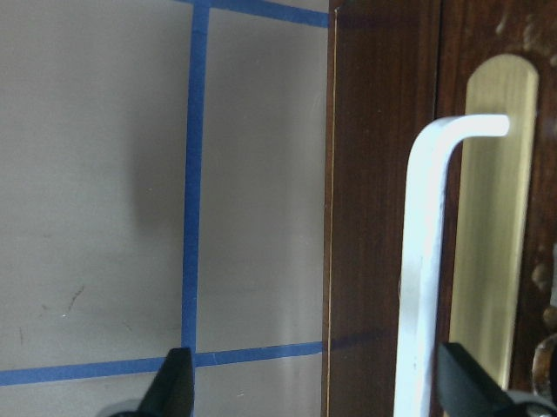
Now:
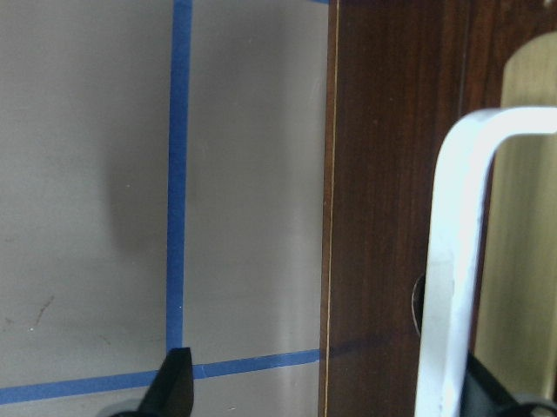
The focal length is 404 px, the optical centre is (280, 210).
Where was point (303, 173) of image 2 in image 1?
[306, 178]
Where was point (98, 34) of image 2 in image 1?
[127, 58]
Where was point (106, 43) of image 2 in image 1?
[133, 65]
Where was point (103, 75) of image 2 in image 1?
[130, 92]
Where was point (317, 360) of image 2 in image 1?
[320, 351]
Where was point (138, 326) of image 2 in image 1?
[157, 315]
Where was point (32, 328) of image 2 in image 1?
[65, 315]
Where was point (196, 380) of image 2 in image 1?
[208, 367]
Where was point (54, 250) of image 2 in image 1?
[85, 245]
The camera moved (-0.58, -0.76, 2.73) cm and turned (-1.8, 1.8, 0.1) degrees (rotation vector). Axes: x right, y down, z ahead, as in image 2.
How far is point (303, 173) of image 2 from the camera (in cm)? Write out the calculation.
Match in image 1: (306, 178)
Lens distortion: small
With the camera's turn undone = (306, 178) rotated by (1.8, -1.8, -0.1) degrees = (293, 165)
Shift in x = 293 − 303 = -10 px
Pixels from centre = 293 − 280 = 13 px
Depth = (focal length × move right − pixels from centre × move ahead) ÷ shift = (404 × (-0.58) − 13 × 2.73) ÷ (-10) = (-234.32 − 35.49) ÷ (-10) = -269.81 ÷ (-10) = 27.0 cm
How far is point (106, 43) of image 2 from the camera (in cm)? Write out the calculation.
Match in image 1: (133, 65)
Lens distortion: small
With the camera's turn undone = (133, 65) rotated by (1.8, -1.8, -0.1) degrees = (116, 49)
Shift in x = 116 − 106 = 10 px
Pixels from centre = 116 − 280 = -164 px
Depth = (focal length × move right − pixels from centre × move ahead) ÷ shift = (404 × (-0.58) − (-164) × 2.73) ÷ 10 = (-234.32 − (-447.72)) ÷ 10 = 213.4 ÷ 10 = 21.3 cm
